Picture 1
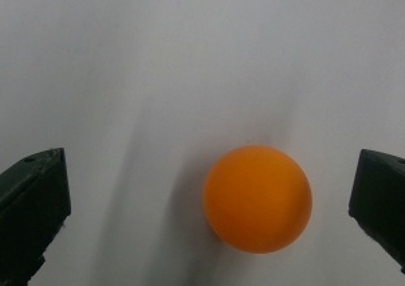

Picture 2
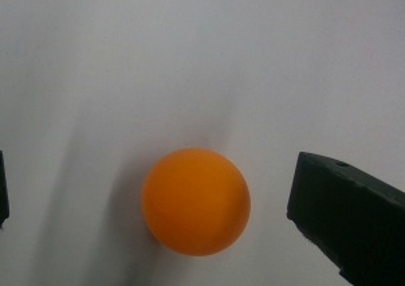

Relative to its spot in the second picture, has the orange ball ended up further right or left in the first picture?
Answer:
right
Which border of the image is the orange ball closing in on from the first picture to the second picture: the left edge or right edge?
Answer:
left edge
